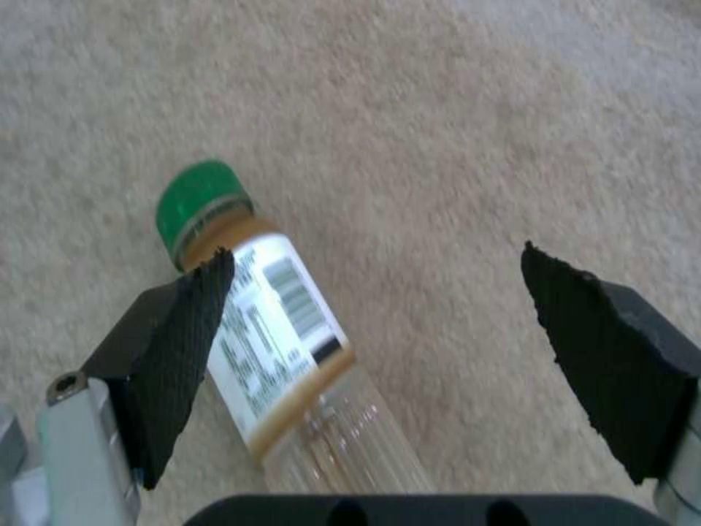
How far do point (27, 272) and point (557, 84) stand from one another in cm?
33.9

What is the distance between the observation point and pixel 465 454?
176mm

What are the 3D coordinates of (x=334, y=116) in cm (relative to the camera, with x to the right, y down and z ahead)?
(-1.1, -6.9, 22.9)

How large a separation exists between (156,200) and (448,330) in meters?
0.169

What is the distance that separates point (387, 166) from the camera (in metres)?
0.224

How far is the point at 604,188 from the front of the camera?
242 mm

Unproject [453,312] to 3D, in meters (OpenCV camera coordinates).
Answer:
(0.056, 0.022, 0.199)

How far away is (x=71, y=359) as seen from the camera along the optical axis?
164mm

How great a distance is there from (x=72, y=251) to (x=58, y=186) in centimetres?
3.1

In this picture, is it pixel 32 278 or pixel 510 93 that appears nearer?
pixel 32 278

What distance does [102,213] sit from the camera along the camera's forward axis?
187 mm

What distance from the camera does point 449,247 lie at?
21.2cm

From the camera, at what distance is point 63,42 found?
0.702 feet

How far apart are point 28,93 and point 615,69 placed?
1.307ft

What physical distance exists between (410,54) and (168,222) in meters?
0.184

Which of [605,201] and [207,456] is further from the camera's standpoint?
[605,201]

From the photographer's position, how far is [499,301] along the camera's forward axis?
0.206 metres

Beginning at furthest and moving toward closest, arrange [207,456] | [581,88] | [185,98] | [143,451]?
[581,88]
[185,98]
[207,456]
[143,451]

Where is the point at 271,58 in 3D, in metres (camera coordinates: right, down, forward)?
(-0.054, -0.100, 0.235)

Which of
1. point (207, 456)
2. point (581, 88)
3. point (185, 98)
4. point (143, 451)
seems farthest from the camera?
point (581, 88)

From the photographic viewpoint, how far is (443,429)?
179mm

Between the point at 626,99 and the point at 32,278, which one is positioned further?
the point at 626,99

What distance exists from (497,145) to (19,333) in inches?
10.90
